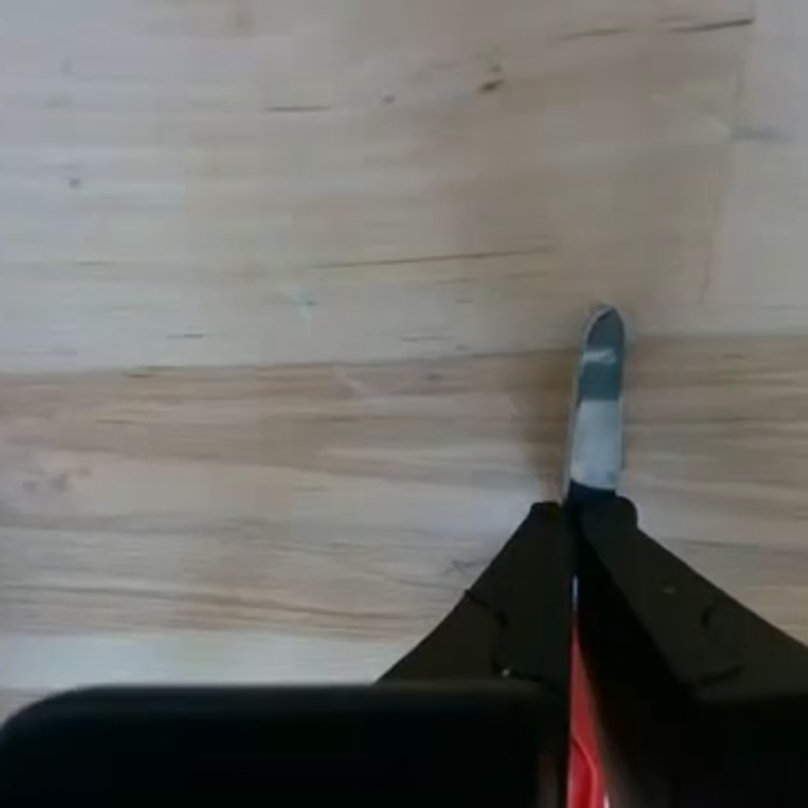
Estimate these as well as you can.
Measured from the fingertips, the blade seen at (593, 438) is 0.016 m away.
